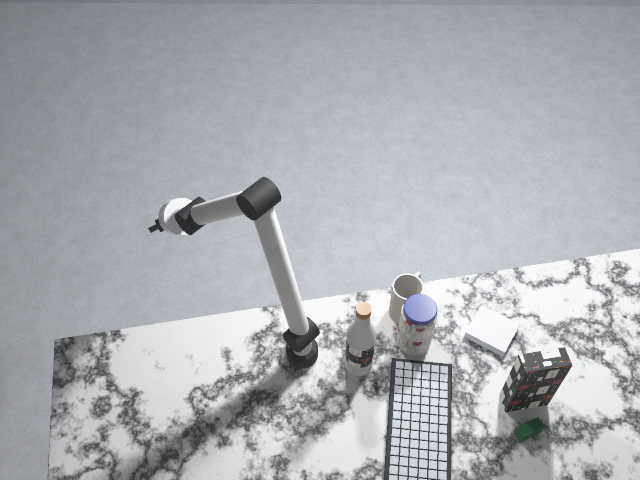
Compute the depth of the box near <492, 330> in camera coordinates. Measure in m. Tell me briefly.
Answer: Looks like 1.56 m.
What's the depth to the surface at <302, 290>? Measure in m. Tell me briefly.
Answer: 2.56 m.
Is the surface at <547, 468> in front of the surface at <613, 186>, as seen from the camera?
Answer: yes
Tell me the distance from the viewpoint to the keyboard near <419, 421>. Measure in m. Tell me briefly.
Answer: 1.44 m.
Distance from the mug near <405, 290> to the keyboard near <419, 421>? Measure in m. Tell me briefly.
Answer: ~0.30 m
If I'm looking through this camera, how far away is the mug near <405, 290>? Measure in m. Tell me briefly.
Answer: 1.59 m or so.
